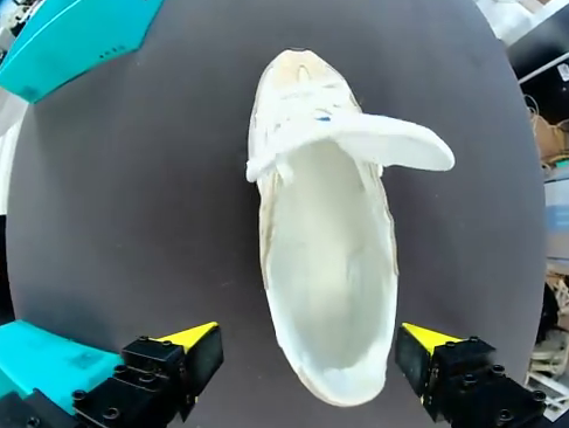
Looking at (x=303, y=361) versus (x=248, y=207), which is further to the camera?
(x=248, y=207)

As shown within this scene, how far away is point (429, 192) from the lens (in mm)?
237

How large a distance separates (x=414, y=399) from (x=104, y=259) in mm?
417

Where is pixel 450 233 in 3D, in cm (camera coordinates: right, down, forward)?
(18.6, 1.9, 23.4)

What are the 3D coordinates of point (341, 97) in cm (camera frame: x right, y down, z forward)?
(3.7, -8.1, 15.4)

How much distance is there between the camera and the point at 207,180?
0.780ft

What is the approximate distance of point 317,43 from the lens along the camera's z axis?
25.3 centimetres

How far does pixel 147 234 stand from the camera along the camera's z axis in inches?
9.19

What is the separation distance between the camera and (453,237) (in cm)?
23.3

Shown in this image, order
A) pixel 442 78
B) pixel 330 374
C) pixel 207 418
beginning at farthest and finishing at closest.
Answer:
pixel 442 78, pixel 207 418, pixel 330 374

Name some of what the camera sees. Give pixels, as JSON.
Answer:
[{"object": "shoe", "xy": [331, 252]}]

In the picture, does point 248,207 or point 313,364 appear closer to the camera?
point 313,364

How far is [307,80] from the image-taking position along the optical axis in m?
0.165

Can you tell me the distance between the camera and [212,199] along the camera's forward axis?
0.236 meters

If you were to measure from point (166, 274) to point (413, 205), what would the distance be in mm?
267

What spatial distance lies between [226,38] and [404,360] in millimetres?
359

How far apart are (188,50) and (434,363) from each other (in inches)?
14.51

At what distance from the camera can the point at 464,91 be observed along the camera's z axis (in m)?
0.250
